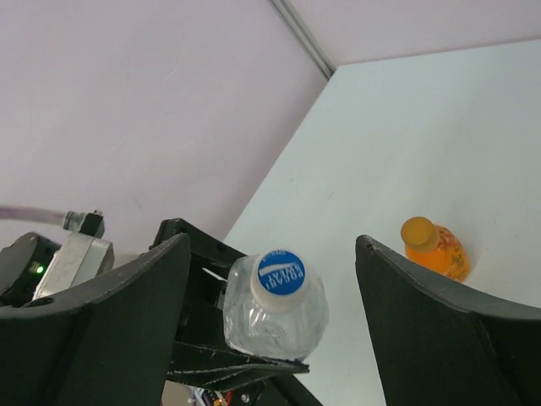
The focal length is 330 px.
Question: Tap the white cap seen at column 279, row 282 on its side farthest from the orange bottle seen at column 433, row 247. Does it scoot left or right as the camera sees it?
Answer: right

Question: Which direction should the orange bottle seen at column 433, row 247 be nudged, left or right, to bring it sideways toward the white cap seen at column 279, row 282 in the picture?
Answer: left

